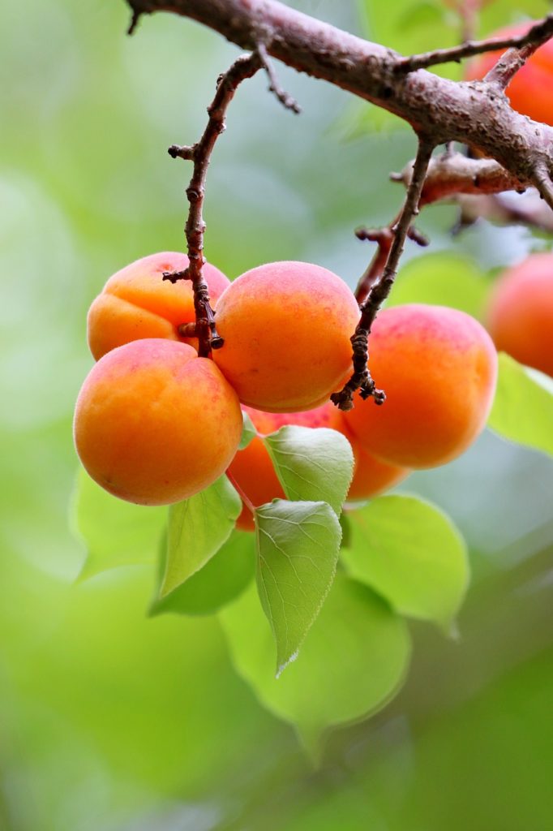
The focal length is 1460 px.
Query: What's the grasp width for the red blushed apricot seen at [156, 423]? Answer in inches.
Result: 1.6 in, roughly.
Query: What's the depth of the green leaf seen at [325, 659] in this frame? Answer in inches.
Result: It's roughly 19.3 in from the lens.
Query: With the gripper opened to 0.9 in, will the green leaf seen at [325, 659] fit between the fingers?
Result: no
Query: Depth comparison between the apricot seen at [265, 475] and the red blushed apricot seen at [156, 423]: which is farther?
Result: The more distant is the apricot.
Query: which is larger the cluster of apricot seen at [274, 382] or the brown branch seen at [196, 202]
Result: Looks like the cluster of apricot.
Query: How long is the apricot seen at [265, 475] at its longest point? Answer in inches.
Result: Around 2.1 in, longest side.
